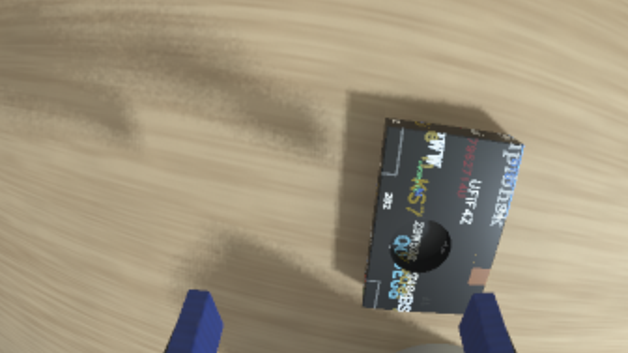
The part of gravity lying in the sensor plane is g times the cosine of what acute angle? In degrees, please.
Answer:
around 69 degrees
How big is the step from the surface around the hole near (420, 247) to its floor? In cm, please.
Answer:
around 1.0 centimetres
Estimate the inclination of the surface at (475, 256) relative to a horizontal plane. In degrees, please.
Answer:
around 0 degrees
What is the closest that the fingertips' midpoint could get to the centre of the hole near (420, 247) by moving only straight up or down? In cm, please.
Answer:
around 2.9 centimetres
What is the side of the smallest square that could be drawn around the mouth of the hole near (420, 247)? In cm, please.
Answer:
around 2.5 centimetres
